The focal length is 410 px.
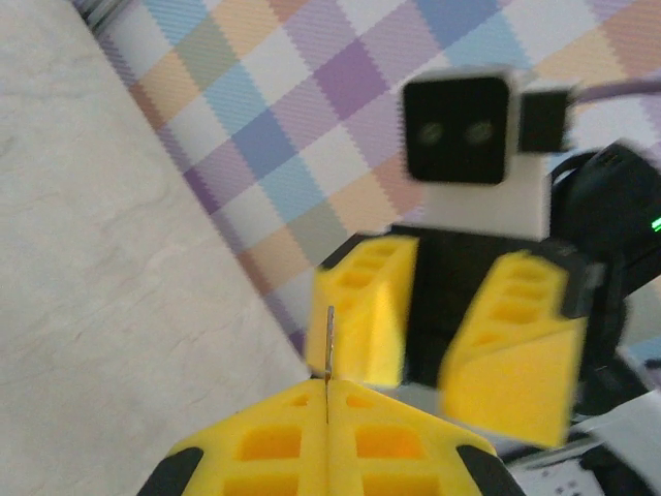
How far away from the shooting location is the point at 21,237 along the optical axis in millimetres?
375

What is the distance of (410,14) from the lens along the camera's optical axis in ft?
1.904

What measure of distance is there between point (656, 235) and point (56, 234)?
483 millimetres

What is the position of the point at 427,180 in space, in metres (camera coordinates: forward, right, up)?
(0.170, 0.043, 0.029)

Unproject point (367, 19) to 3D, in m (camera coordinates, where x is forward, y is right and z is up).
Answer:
(0.595, 0.063, 0.341)

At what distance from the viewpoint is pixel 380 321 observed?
0.433ft

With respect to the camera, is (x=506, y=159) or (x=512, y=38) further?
(x=512, y=38)

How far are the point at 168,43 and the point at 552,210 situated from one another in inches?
26.97

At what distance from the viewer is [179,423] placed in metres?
0.420

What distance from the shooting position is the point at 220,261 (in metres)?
0.623

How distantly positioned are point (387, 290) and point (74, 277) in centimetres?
38.0

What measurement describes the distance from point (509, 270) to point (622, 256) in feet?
0.383

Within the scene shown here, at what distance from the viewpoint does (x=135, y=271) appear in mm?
471

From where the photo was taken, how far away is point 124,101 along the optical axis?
0.615 metres

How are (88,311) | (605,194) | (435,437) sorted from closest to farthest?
(435,437), (605,194), (88,311)

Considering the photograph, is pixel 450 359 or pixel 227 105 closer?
pixel 450 359

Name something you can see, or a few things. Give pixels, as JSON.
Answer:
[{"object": "key", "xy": [328, 335]}]

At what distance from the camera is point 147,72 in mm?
700
